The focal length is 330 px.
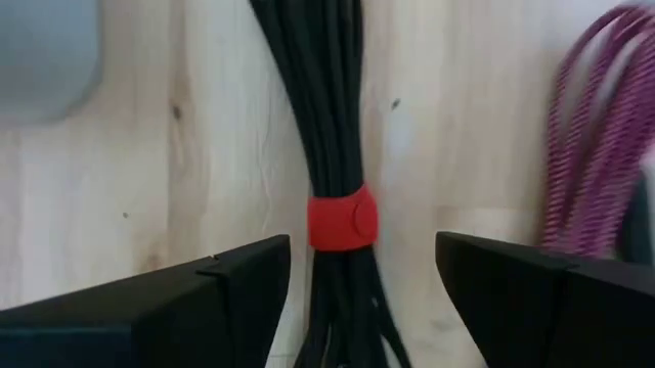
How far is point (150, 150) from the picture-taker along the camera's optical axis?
0.108m

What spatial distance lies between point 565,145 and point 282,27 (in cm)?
10.7

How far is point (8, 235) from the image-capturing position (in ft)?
0.346

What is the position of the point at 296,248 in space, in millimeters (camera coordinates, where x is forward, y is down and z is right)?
(114, 21, -12)

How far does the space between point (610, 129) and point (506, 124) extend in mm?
32

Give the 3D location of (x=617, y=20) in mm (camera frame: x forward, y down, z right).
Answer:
(116, -59, 101)

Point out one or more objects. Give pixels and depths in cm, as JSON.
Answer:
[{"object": "red strap", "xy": [343, 222], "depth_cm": 10.8}]

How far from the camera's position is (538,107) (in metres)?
0.121

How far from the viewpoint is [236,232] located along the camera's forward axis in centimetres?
11.3

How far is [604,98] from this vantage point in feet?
0.376

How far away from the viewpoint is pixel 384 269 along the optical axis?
0.388 ft

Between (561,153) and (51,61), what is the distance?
173 mm

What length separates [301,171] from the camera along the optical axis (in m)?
0.111

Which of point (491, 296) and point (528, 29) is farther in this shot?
point (528, 29)

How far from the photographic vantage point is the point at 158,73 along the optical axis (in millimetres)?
106

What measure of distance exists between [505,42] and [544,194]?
58mm

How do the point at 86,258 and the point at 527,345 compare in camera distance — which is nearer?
the point at 527,345
